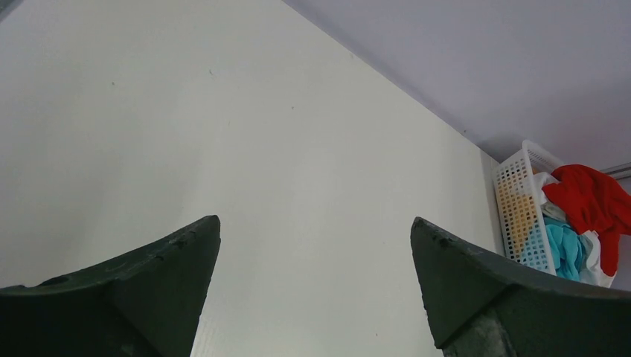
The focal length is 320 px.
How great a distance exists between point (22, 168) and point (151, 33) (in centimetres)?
22.1

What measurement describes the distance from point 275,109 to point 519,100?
0.541 metres

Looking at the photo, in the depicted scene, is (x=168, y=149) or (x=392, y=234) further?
(x=392, y=234)

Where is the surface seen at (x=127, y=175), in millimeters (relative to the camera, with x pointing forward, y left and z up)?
(339, 203, 7)

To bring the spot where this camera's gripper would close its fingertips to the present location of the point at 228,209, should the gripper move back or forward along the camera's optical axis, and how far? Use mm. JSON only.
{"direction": "forward", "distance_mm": 241}

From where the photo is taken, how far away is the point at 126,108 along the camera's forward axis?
0.361 meters

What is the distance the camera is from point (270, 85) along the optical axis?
491mm

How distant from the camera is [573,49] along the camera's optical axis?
563 mm

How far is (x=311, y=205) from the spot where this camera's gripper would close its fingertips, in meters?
0.311

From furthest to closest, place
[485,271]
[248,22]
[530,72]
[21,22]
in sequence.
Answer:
[530,72] → [248,22] → [21,22] → [485,271]

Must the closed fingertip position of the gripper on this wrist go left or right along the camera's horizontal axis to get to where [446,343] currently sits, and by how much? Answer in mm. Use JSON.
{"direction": "right", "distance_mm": 46}

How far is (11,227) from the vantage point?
276mm

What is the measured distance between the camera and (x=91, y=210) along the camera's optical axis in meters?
0.311

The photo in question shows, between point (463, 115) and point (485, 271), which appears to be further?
point (463, 115)

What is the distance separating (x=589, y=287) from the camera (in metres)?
0.071

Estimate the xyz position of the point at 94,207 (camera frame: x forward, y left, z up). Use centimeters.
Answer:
(31.3, 22.1, -2.6)

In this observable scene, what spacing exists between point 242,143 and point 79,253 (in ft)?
0.714

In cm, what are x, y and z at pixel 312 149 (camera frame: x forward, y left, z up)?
(49.7, 0.7, 5.0)

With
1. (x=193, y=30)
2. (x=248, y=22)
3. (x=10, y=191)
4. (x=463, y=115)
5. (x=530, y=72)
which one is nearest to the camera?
(x=10, y=191)

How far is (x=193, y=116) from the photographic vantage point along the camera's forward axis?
403 millimetres

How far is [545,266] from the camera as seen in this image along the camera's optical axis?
635 millimetres

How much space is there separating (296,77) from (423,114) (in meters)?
0.329

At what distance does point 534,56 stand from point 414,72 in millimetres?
215

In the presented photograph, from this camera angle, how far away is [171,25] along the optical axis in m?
0.429

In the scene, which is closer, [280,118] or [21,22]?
[21,22]

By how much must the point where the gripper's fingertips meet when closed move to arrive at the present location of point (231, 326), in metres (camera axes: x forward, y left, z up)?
(0.200, 0.092, -0.140)

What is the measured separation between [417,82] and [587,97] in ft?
1.112
